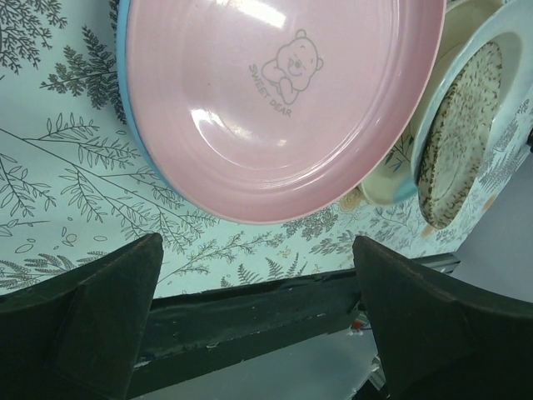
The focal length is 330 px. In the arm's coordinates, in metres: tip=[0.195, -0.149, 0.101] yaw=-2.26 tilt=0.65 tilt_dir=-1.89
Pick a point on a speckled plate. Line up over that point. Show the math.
Speckled plate: pixel (452, 157)
Where the gripper would land: (198, 182)
Error right in the picture: about 0.258 m
Error up in the picture: about -0.055 m (measured parallel to the ground, though from here the point appears above the landing spot)
Picture right, in the arm's axes = (cos(yaw), sin(yaw)) = (cos(-2.26), sin(-2.26)) = (-0.636, -0.772)
Picture up, in the arm's axes = (-sin(yaw), cos(yaw)) = (0.772, -0.636)
Move = error right * picture right + error up * picture up = 0.258 * (-0.636, -0.772) + (-0.055) * (0.772, -0.636) = (-0.207, -0.164) m
Target = tip + move = (0.195, -0.149) + (-0.207, -0.164) = (-0.012, -0.313) m
Length of the move = sqrt((-0.207)^2 + (-0.164)^2) = 0.264 m
Lined up before moving (within 0.02 m)? 0.264 >= 0.02, so no
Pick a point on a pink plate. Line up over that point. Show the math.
Pink plate: pixel (269, 103)
Where the gripper would land: (198, 182)
Error right in the picture: about 0.058 m
Error up in the picture: about 0.031 m
Picture right, in the arm's axes = (cos(yaw), sin(yaw)) = (cos(-2.26), sin(-2.26)) = (-0.636, -0.772)
Picture up, in the arm's axes = (-sin(yaw), cos(yaw)) = (0.772, -0.636)
Move = error right * picture right + error up * picture up = 0.058 * (-0.636, -0.772) + 0.031 * (0.772, -0.636) = (-0.013, -0.064) m
Target = tip + move = (0.195, -0.149) + (-0.013, -0.064) = (0.182, -0.213) m
Length of the move = sqrt((-0.013)^2 + (-0.064)^2) = 0.065 m
Lined up before moving (within 0.02 m)? 0.065 >= 0.02, so no
